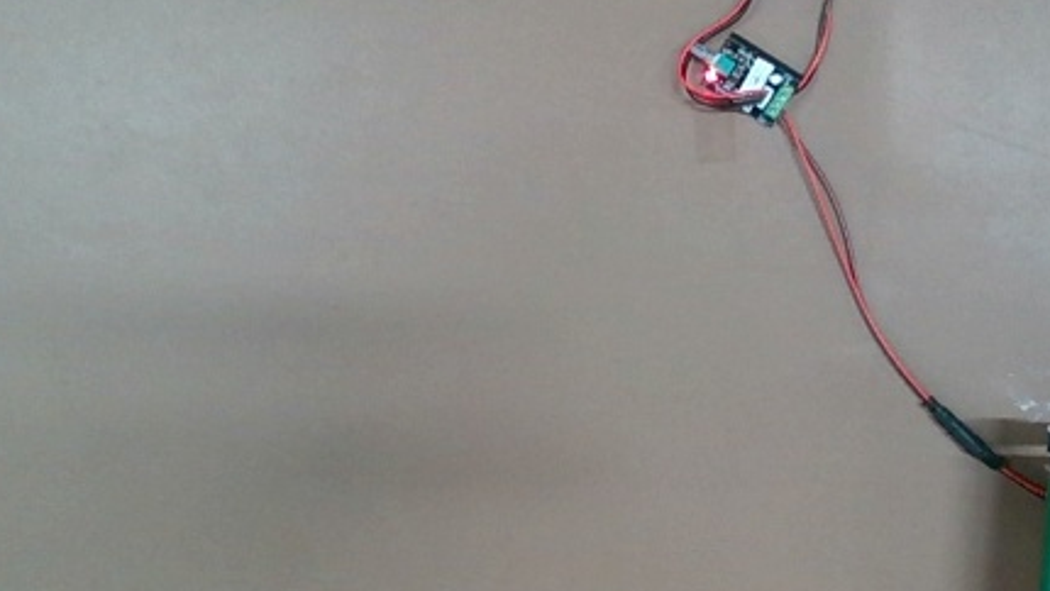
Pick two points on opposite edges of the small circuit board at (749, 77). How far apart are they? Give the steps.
Physical span ~ 5.1 cm
Endpoints: (715, 54), (788, 103)
Span in the image = sqrt((788 - 715)**2 + (103 - 54)**2) = 88 px
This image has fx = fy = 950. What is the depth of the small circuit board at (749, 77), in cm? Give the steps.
Depth = focal length * physical span / span in the image = 950 * 5.1 / 88 = 55.1 cm
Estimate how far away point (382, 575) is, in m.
0.594
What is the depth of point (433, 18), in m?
0.561
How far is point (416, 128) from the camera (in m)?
0.567
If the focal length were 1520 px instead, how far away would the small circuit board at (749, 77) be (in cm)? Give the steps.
Depth = focal length * physical span / span in the image = 1520 * 5.1 / 88 = 88.1 cm
